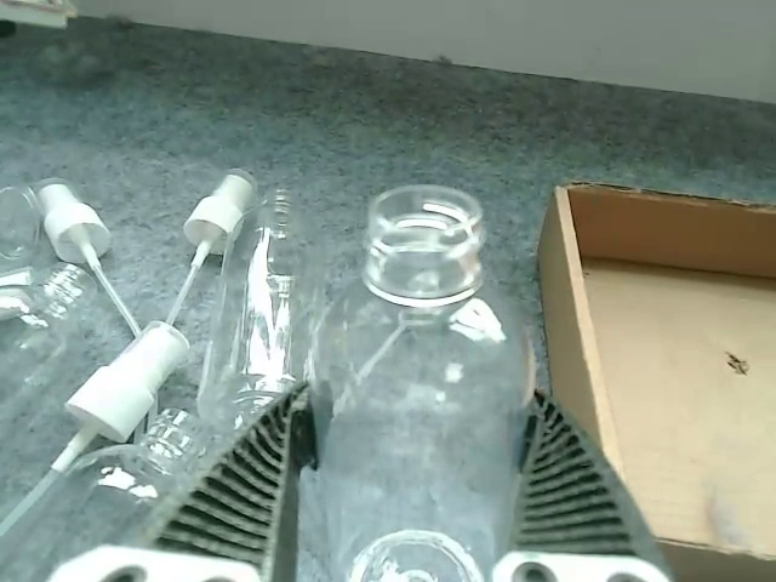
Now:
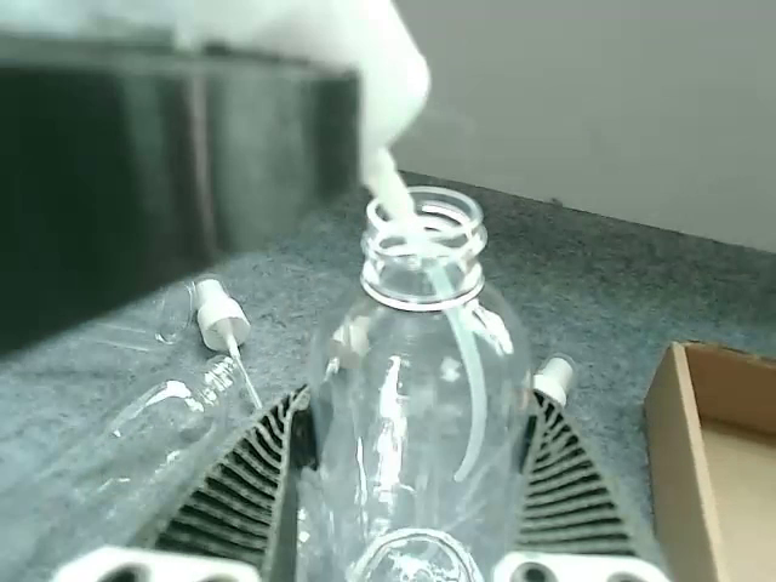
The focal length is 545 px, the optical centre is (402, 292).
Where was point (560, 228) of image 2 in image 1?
[450, 87]
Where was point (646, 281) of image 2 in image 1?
[539, 133]
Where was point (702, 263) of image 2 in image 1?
[594, 108]
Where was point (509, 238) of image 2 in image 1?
[396, 103]
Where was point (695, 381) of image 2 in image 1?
[582, 224]
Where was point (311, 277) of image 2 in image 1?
[175, 170]
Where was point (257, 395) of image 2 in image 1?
[125, 307]
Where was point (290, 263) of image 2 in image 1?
[150, 159]
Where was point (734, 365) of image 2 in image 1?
[617, 202]
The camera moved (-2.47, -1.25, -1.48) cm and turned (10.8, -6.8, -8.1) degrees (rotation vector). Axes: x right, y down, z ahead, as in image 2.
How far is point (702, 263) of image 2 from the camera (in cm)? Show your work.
In image 1: (594, 108)
Lens distortion: small
Without the rotation = (594, 108) rotated by (-10.8, 6.8, 8.1) degrees = (678, 243)
Disparity in x = 678 - 702 = -24 px
Pixels from centre = 678 - 402 = 276 px
Depth = (focal length × move right - pixels from centre × move ahead) / disparity = (545 × (-2.47) - 276 × (-1.48)) / (-24) = (-1346.15 - (-408.48)) / (-24) = -937.67 / (-24) = 39.1 cm
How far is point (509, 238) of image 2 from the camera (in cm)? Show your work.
In image 1: (396, 103)
Lens distortion: small
Without the rotation = (396, 103) rotated by (-10.8, 6.8, 8.1) degrees = (478, 216)
Disparity in x = 478 - 509 = -31 px
Pixels from centre = 478 - 402 = 76 px
Depth = (focal length × move right - pixels from centre × move ahead) / disparity = (545 × (-2.47) - 76 × (-1.48)) / (-31) = (-1346.15 - (-112.48)) / (-31) = -1233.67 / (-31) = 39.8 cm
